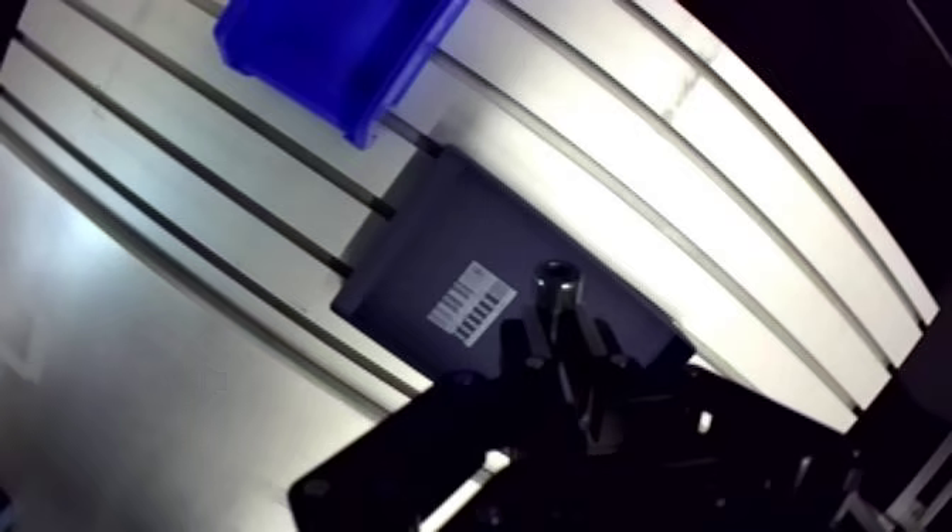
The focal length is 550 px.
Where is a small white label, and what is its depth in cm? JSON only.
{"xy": [478, 297], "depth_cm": 35.4}
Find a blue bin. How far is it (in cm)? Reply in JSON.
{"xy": [339, 53], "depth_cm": 31.3}
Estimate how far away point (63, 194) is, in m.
0.338
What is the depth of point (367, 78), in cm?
31.0
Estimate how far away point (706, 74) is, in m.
0.314
